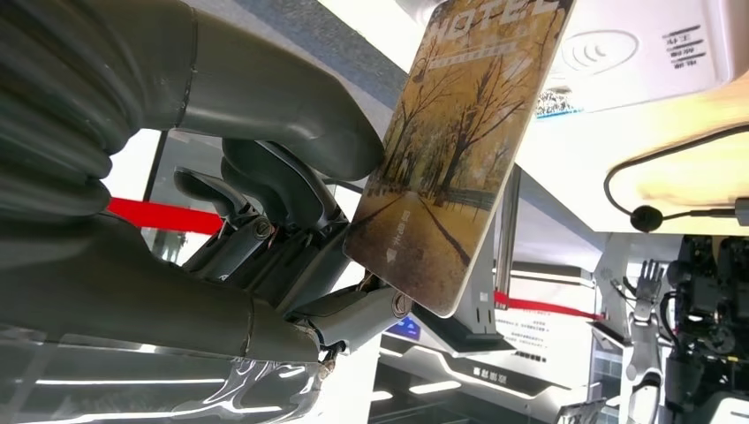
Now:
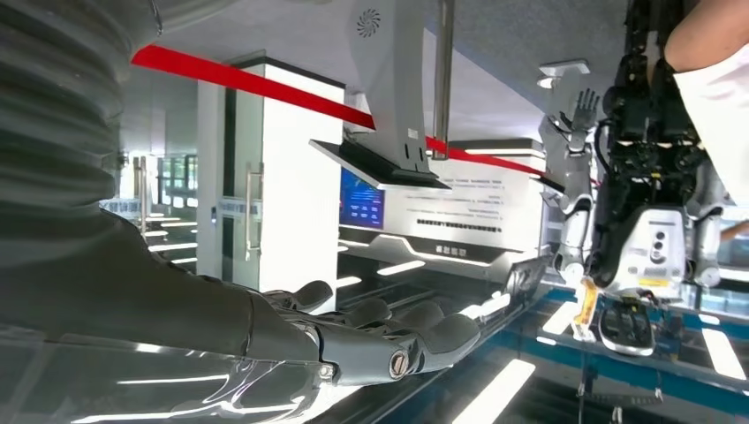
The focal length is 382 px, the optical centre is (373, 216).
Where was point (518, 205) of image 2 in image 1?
[565, 335]
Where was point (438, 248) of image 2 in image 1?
[476, 370]
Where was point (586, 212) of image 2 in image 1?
[656, 388]
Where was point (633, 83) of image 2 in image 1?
[699, 259]
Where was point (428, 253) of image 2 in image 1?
[465, 374]
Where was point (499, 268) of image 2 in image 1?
[544, 404]
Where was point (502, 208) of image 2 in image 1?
[547, 335]
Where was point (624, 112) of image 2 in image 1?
[690, 287]
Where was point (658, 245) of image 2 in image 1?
out of view
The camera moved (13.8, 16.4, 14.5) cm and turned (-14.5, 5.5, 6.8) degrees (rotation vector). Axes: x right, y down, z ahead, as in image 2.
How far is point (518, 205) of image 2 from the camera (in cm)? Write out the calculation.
Same point in image 1: (565, 335)
Lens distortion: small
With the camera's turn undone = (565, 335) rotated by (14.5, -5.5, -6.8) degrees = (521, 213)
Shift in y = 213 - 205 = 8 px, too small to triangulate
Estimated depth ≈ 728.4 cm
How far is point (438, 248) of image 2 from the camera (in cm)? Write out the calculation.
Same point in image 1: (476, 370)
Lens distortion: small
With the camera's turn undone = (476, 370) rotated by (14.5, -5.5, -6.8) degrees = (443, 254)
Shift in y = 254 - 248 = 6 px, too small to triangulate
Estimated depth ≈ 805.4 cm
